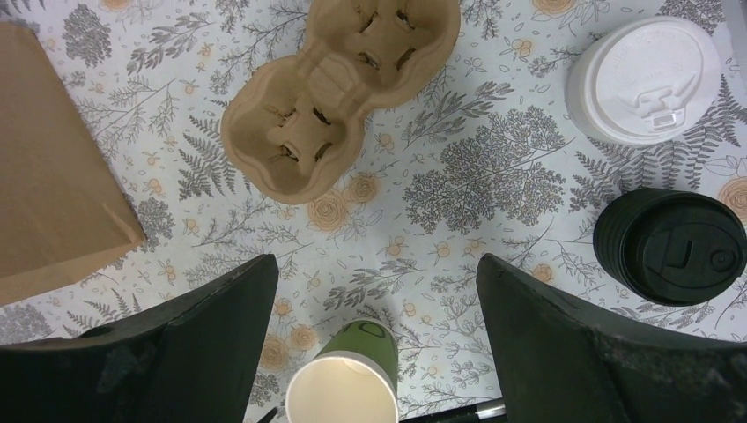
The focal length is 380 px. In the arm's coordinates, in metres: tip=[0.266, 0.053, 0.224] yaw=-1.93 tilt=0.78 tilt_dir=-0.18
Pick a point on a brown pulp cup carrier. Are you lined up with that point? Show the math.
Brown pulp cup carrier: at (377, 48)
Where the gripper would land if lowered vertically: (418, 208)
Offset right in the picture: about -0.033 m
Offset up in the picture: about 0.141 m
Picture right, in the arm's axes = (cos(yaw), sin(yaw)) = (cos(-1.93), sin(-1.93)) = (-0.352, -0.936)
Picture up, in the arm's axes = (-sin(yaw), cos(yaw)) = (0.936, -0.352)
Move = offset right * picture right + offset up * picture up = -0.033 * (-0.352, -0.936) + 0.141 * (0.936, -0.352) = (0.144, -0.019) m
Goal = tip + move = (0.266, 0.053) + (0.144, -0.019) = (0.410, 0.034) m
Distance to move = sqrt(0.144^2 + (-0.019)^2) = 0.145 m
Lined up (within 0.02 m)? 0.145 >= 0.02, so no
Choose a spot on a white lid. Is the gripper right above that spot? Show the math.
White lid: at (654, 87)
Where the gripper would land if lowered vertically: (418, 208)
Offset right in the picture: about 0.173 m
Offset up in the picture: about 0.094 m
Picture right, in the arm's axes = (cos(yaw), sin(yaw)) = (cos(-1.93), sin(-1.93)) = (-0.352, -0.936)
Picture up, in the arm's axes = (-sin(yaw), cos(yaw)) = (0.936, -0.352)
Move = offset right * picture right + offset up * picture up = 0.173 * (-0.352, -0.936) + 0.094 * (0.936, -0.352) = (0.027, -0.195) m
Goal = tip + move = (0.266, 0.053) + (0.027, -0.195) = (0.293, -0.142) m
Distance to move = sqrt(0.027^2 + (-0.195)^2) = 0.197 m
Lined up (within 0.02 m)? 0.197 >= 0.02, so no
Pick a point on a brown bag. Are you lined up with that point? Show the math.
Brown bag: at (70, 228)
Where the gripper would land if lowered vertically: (418, 208)
Offset right in the picture: about -0.310 m
Offset up in the picture: about -0.013 m
Picture right, in the arm's axes = (cos(yaw), sin(yaw)) = (cos(-1.93), sin(-1.93)) = (-0.352, -0.936)
Picture up, in the arm's axes = (-sin(yaw), cos(yaw)) = (0.936, -0.352)
Move = offset right * picture right + offset up * picture up = -0.310 * (-0.352, -0.936) + (-0.013) * (0.936, -0.352) = (0.097, 0.295) m
Goal = tip + move = (0.266, 0.053) + (0.097, 0.295) = (0.363, 0.348) m
Distance to move = sqrt(0.097^2 + 0.295^2) = 0.311 m
Lined up (within 0.02 m)? 0.311 >= 0.02, so no
